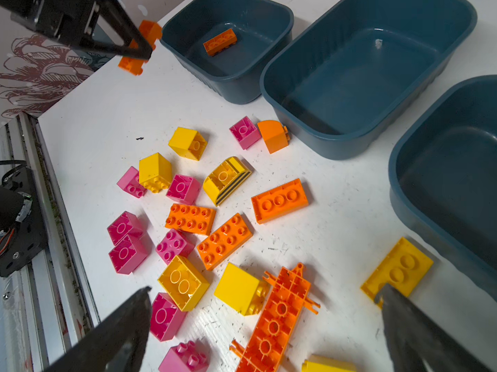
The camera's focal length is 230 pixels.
To grab the yellow brick at (x=189, y=142), should the gripper head right or left in the camera's view? -> Left.
Moving straight at a fixed speed, which of the pink lego at (x=184, y=363) or the yellow brick at (x=189, y=142) would take the camera more seconds to touch? -> The yellow brick.
In a depth image where larger numbers mean farther from the camera, which would have the larger value, the yellow brick at (x=189, y=142) or the pink lego at (x=184, y=363)? -> The yellow brick.
